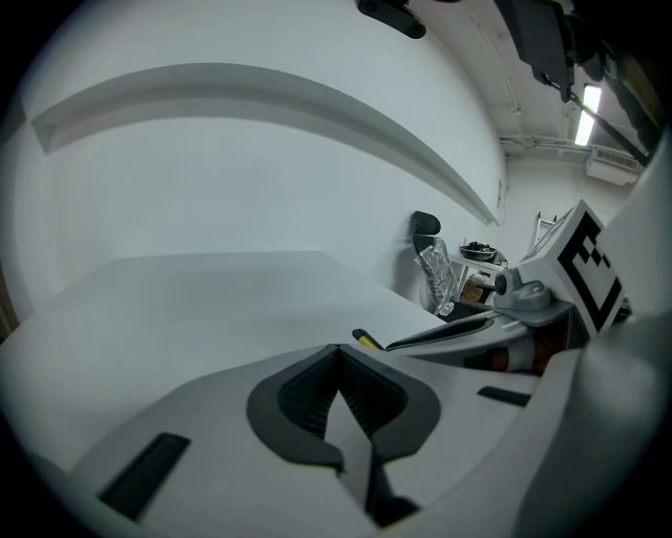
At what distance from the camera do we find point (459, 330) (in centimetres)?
10.4

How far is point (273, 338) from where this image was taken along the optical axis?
22.1cm

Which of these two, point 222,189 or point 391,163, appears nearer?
point 222,189

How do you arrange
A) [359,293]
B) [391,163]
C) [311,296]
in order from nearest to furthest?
[311,296] → [359,293] → [391,163]

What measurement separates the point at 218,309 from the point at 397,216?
106.2 centimetres

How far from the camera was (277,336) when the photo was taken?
0.744ft

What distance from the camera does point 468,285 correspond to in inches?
87.46

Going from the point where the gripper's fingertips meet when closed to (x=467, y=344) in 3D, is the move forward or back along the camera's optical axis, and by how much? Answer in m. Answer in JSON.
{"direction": "back", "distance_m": 0.035}

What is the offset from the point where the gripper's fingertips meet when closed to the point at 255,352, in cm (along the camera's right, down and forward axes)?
(-11.9, 6.3, 8.1)

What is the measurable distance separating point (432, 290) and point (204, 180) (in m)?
1.30

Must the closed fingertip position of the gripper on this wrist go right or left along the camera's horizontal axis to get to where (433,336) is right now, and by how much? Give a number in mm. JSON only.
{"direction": "right", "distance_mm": 70}

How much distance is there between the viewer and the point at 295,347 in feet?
0.70

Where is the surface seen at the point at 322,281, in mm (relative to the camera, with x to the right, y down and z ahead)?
(-38, 36, 450)

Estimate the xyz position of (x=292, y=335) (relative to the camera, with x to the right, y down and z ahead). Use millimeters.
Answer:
(-69, 107, 235)

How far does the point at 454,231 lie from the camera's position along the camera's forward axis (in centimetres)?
147.1

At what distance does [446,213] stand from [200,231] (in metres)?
1.84

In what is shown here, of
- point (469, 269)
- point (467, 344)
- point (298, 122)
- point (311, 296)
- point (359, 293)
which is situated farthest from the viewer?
point (469, 269)

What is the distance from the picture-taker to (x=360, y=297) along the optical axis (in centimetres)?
37.8

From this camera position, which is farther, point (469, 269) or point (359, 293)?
point (469, 269)

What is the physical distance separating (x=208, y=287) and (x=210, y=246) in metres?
0.34

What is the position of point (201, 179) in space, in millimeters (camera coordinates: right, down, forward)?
(-527, -349, 458)

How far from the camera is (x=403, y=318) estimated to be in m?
0.31

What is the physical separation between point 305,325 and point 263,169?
645 mm

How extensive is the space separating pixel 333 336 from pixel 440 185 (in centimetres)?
153.0

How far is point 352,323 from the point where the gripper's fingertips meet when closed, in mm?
180

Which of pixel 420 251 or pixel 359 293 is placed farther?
pixel 420 251

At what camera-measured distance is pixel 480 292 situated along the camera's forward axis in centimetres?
203.4
